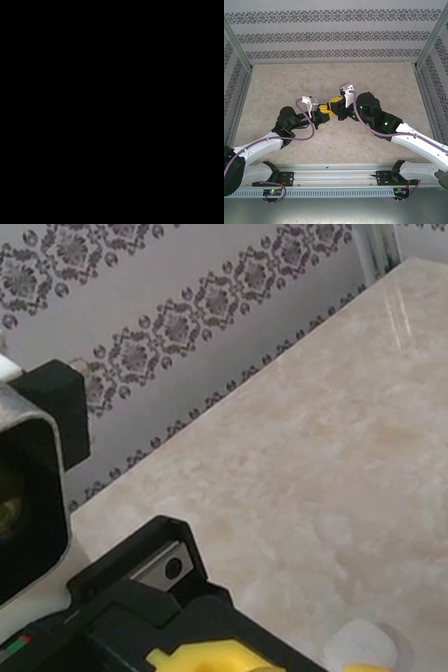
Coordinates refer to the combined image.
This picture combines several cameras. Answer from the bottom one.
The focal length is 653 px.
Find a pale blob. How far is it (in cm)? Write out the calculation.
Position in the image: (361, 638)
Edges: (324, 647), (395, 643)
Span in the image = sqrt((395 - 324)**2 + (647 - 643)**2) = 71 px
Actual span ~ 4.8 cm
Depth = focal length * actual span / span in the image = 653 * 4.8 / 71 = 44.1 cm
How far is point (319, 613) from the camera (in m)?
0.486
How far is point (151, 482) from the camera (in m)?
0.666
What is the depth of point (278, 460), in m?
0.630
